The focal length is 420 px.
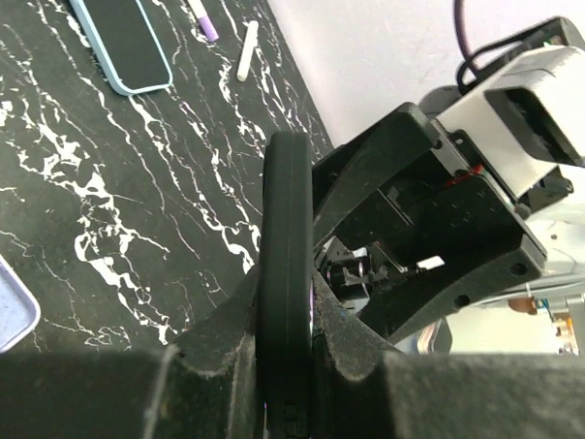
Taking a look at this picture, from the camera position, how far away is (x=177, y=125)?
17.29 inches

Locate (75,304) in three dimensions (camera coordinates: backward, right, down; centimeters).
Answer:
(-30.3, -15.8, 6.2)

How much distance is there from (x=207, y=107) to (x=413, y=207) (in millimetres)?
340

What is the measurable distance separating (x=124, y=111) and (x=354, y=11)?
475 millimetres

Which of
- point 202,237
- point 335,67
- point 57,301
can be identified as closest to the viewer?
point 57,301

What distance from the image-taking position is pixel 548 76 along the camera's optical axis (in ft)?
0.503

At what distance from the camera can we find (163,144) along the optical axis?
0.416 meters

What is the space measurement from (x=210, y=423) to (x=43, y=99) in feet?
1.127

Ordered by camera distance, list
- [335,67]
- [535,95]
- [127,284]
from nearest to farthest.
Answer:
1. [535,95]
2. [127,284]
3. [335,67]

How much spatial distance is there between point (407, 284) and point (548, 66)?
0.125m

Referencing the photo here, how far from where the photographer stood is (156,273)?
370 mm

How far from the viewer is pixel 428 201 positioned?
0.701 feet

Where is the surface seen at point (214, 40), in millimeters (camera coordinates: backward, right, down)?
(-528, -99, -226)

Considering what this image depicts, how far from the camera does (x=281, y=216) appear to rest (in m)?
0.102

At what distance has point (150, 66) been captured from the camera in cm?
41.0

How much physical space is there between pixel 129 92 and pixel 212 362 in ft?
1.215

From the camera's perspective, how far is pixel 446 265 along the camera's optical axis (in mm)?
222

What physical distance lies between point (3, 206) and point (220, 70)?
0.329 metres

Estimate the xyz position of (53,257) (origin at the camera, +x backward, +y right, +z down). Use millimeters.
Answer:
(-297, -171, 27)

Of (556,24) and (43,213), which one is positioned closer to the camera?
(556,24)

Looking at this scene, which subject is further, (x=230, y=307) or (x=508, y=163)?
(x=508, y=163)

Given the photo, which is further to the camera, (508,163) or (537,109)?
(508,163)

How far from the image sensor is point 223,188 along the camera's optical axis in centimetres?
47.9
